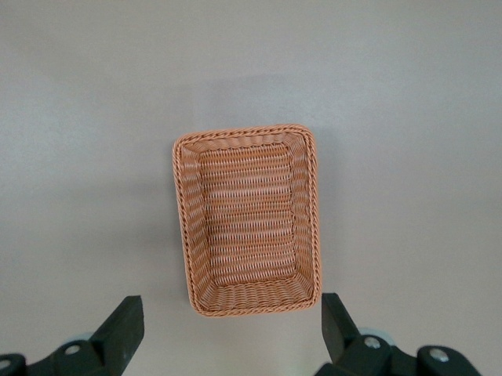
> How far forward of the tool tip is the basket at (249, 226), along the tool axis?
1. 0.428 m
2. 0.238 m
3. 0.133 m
1.
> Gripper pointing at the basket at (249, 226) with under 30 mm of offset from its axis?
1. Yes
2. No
2.
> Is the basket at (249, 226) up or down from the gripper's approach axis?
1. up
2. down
2.
